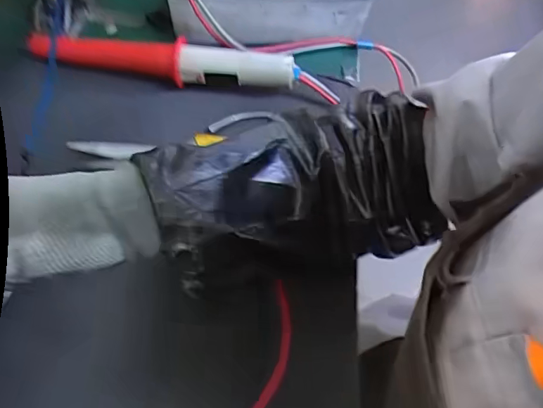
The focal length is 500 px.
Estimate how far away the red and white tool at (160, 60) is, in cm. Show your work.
Edges: (32, 53), (294, 64)
Actual size across the line of sight ~ 24.8 cm
Size in the image = sqrt((294 - 32)**2 + (64 - 53)**2) = 262 px
Distance = focal length * actual size / size in the image = 500 * 24.8 / 262 = 47.3 cm
